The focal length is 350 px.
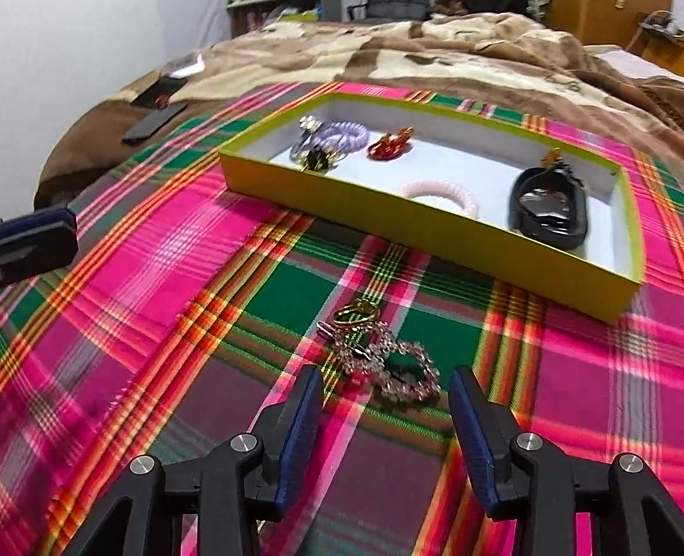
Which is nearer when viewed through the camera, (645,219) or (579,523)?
(579,523)

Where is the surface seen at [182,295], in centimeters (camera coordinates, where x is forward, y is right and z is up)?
(18.4, -9.0, -0.9)

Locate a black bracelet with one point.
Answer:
(549,209)

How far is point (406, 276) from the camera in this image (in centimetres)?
18.1

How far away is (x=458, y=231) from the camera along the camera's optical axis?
16.8 cm

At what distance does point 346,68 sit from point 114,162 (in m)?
0.53

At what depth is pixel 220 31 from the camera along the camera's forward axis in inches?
74.56

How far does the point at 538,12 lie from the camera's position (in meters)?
1.63

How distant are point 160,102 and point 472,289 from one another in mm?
786

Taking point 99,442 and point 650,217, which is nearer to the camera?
point 99,442

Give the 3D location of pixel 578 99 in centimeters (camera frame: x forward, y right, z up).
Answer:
(58.7, 51.8, 41.4)

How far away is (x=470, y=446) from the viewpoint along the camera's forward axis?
0.08 m

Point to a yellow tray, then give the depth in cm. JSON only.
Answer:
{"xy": [415, 223], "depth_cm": 18.1}

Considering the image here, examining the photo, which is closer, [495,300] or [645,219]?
[495,300]

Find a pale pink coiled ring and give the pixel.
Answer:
(446, 194)

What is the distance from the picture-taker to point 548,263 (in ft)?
0.49

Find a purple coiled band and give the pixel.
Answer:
(343, 134)

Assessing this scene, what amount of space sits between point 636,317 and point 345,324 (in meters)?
0.16

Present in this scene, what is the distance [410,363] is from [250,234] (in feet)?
0.43

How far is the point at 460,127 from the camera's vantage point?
27.1 centimetres

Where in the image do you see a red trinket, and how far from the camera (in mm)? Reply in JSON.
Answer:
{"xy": [390, 146], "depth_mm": 268}

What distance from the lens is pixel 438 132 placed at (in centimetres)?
28.4
